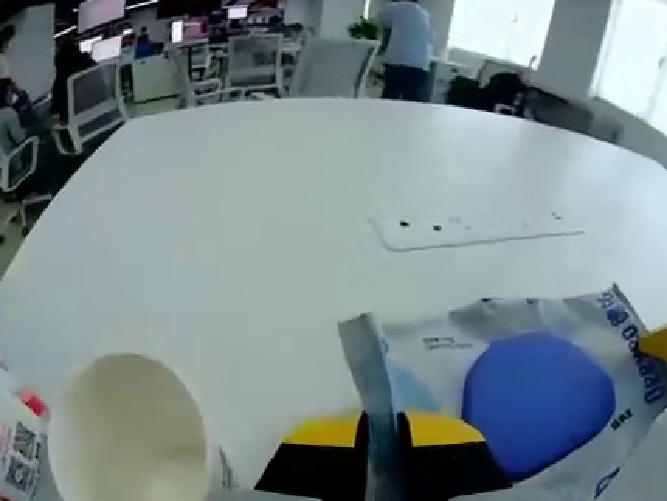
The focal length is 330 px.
The estimated depth of the blue disc located at (x=515, y=393) from the camera is 128 millimeters.
The segment joining the white tabletop located at (x=279, y=203) and the spot at (x=348, y=203) has a length of 73 millimeters.
From the spot at (x=416, y=44) to the blue disc located at (x=515, y=393) it is 2915 millimeters.
In this image, the depth of the spot at (x=441, y=123) is roughly 654 millimeters.
The estimated distance from the spot at (x=481, y=84) to the spot at (x=532, y=388) is 2674 millimeters.
